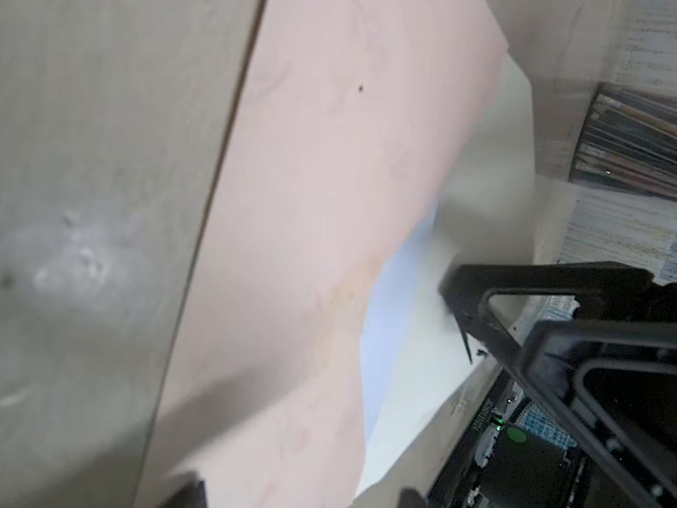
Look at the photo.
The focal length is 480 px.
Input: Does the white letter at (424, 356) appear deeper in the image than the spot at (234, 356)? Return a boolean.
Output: True
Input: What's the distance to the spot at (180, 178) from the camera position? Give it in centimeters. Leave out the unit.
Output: 6.6
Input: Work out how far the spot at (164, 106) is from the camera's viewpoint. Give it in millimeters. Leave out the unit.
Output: 60
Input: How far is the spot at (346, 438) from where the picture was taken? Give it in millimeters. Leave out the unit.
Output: 155
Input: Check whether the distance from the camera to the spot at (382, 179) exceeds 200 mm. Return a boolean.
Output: False
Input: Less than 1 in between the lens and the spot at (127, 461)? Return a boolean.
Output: False
